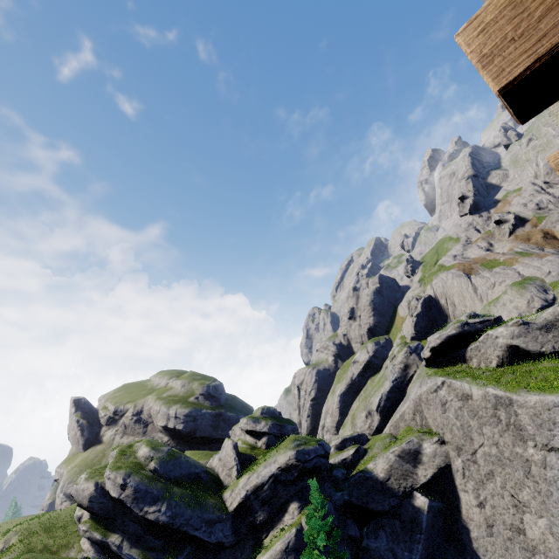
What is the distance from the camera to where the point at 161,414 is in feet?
178

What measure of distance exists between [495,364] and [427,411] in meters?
8.85

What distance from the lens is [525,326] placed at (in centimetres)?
2880

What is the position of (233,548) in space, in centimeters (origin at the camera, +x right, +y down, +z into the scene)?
(-470, 2761, 2864)

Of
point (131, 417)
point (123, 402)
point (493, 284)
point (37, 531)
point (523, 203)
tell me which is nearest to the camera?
point (37, 531)

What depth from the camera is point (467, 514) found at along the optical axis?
27.5 m

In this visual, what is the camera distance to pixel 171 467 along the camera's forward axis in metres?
31.3

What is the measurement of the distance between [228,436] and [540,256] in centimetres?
6546

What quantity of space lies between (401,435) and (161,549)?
28.4m

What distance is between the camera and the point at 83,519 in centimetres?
3039

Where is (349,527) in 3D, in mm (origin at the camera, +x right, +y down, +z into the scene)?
(7122, 25083, 28312)

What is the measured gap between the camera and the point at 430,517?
27891mm

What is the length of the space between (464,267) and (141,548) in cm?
6690

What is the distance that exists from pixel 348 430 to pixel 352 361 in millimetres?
24176

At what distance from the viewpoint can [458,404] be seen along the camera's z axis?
28.2 metres

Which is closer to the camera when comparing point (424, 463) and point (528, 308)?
point (424, 463)

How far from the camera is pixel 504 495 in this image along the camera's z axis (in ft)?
79.2

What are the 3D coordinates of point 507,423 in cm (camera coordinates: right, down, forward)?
(1930, 1218, 2370)

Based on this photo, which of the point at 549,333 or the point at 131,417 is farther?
the point at 131,417

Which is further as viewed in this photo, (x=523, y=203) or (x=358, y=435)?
(x=523, y=203)

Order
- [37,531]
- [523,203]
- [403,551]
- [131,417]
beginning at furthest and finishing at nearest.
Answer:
[523,203], [131,417], [37,531], [403,551]

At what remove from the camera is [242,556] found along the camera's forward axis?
27.5 metres

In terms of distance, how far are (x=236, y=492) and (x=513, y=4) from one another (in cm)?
3711
